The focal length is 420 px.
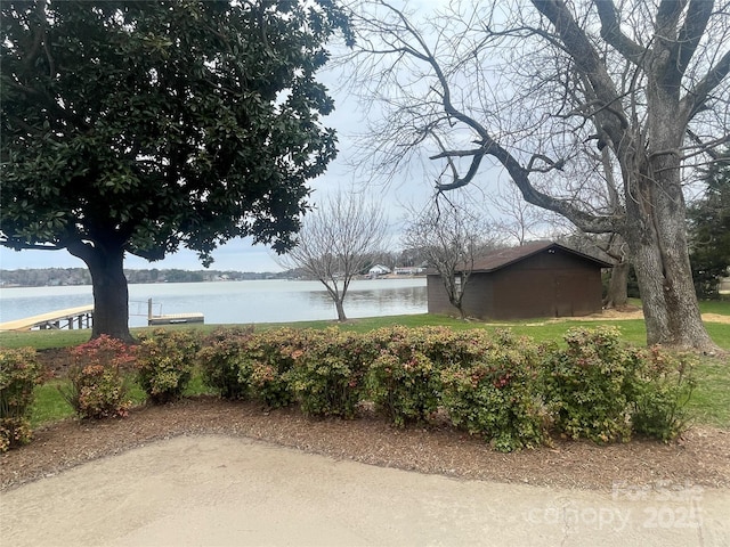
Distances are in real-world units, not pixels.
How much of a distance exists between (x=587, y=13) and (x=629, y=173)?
2652mm

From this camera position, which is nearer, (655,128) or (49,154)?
(49,154)

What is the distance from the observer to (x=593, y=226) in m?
9.30

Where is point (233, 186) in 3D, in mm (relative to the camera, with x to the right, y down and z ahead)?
(-2171, -1438, 6949)

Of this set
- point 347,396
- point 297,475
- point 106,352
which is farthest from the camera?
point 106,352

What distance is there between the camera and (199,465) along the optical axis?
3.55m

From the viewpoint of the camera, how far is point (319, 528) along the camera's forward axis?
2607 millimetres

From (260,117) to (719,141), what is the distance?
6.97 meters

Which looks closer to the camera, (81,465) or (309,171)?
(81,465)

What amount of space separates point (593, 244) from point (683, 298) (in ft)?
50.9

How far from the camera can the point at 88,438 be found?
13.6ft

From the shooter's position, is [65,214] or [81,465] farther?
[65,214]

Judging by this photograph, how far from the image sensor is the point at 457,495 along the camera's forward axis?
294 centimetres

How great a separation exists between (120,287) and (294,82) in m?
5.57

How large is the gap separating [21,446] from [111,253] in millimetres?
5526

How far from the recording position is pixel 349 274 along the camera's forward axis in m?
17.2

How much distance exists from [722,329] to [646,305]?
25.4ft

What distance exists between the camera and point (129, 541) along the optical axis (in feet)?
8.27

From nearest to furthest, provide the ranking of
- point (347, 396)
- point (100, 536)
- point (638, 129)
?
point (100, 536) < point (347, 396) < point (638, 129)

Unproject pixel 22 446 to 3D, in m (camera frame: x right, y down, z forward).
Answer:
(-3.21, 1.62, 3.95)

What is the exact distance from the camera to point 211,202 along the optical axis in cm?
716

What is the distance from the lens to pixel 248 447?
153 inches

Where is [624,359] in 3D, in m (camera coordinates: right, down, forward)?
(2.15, 0.71, 3.50)
